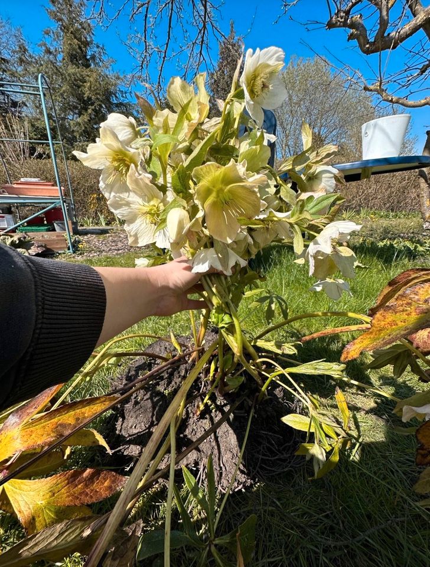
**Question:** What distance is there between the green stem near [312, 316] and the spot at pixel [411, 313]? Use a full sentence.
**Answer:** Taking depth into account, the green stem near [312, 316] and the spot at pixel [411, 313] are 23.7 cm apart.

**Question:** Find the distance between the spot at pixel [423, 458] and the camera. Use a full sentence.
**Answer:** The z-distance from the camera to the spot at pixel [423, 458] is 34.6 cm.

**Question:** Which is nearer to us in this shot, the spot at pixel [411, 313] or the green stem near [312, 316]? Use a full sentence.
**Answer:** Of the spot at pixel [411, 313] and the green stem near [312, 316], nearest the camera position is the spot at pixel [411, 313].

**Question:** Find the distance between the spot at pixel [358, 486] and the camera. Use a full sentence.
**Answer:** Relative to the camera, the spot at pixel [358, 486] sits at a depth of 52.5 cm.

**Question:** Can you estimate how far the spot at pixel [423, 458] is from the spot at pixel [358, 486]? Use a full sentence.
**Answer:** The real-world distance between the spot at pixel [358, 486] and the spot at pixel [423, 458] is approximately 22.5 cm.

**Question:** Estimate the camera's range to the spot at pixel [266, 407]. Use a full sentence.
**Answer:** Looking through the camera, the spot at pixel [266, 407] is about 60.5 cm away.

